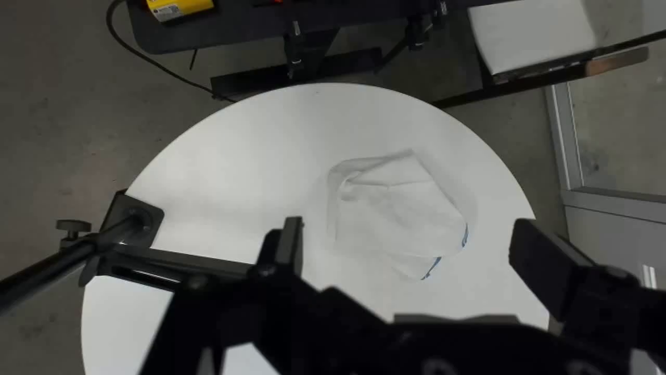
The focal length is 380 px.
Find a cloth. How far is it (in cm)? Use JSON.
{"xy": [396, 220], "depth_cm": 67.4}
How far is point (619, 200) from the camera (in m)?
1.464
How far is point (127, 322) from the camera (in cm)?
67.8
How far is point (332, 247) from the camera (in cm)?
73.0
